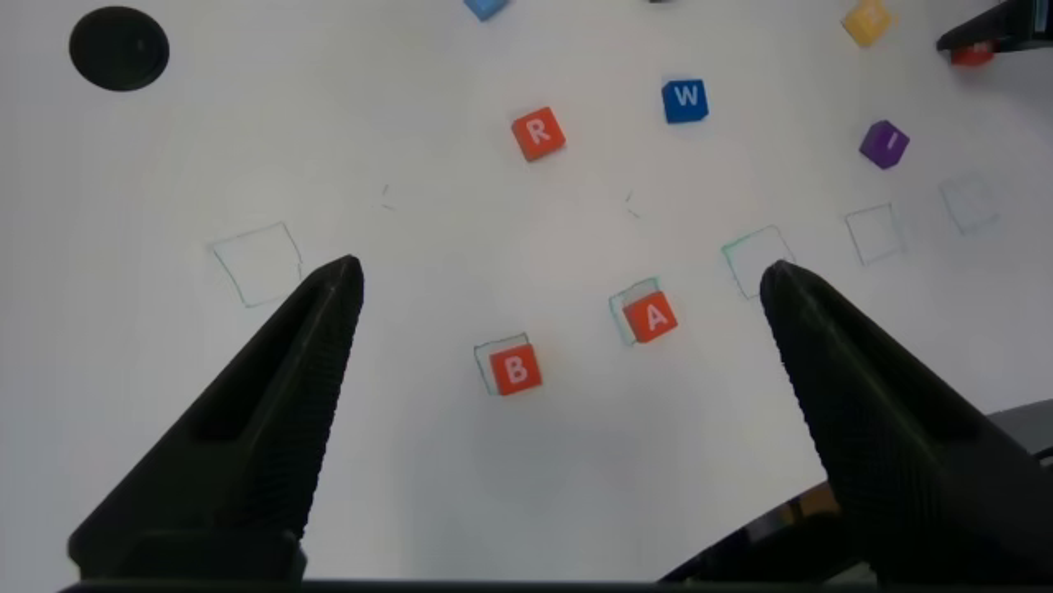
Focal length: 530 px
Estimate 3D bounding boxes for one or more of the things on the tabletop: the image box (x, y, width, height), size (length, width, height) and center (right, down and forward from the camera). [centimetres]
blue letter block: [663, 79, 46, 45], [3.2, 3.1, 1.7], [12.5, -15.5, 42.7] cm
purple letter block: [860, 120, 50, 50], [3.4, 3.4, 1.6], [31.1, -13.2, 46.8] cm

